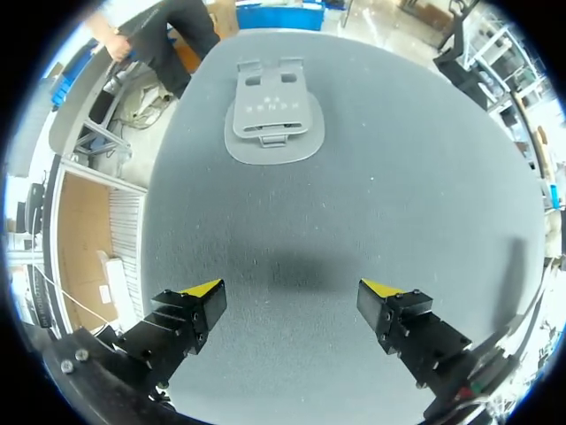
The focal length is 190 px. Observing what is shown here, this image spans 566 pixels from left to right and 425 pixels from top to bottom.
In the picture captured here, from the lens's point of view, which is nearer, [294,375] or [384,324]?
[384,324]

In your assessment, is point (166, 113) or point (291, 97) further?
point (166, 113)

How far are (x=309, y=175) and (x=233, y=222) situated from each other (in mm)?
69

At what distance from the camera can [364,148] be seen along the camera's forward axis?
146mm

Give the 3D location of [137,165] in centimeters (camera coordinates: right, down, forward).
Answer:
(-102.2, -35.7, 88.6)

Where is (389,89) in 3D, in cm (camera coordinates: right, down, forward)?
(11.5, -15.0, 15.6)

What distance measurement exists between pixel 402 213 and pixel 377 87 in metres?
0.14

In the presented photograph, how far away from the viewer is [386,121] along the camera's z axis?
0.15 m

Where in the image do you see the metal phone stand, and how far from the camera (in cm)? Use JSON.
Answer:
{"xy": [272, 114], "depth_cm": 12.4}

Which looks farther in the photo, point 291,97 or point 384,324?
point 291,97

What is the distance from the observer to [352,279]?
0.14m

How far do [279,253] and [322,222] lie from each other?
0.129ft

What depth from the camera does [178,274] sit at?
13.2cm

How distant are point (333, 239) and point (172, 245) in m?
0.13

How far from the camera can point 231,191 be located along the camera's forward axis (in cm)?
14.0

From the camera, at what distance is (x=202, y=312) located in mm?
74

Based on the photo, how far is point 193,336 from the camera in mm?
62

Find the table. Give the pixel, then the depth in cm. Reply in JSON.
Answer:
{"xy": [424, 177], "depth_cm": 14.6}

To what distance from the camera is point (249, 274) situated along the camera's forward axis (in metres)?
0.13
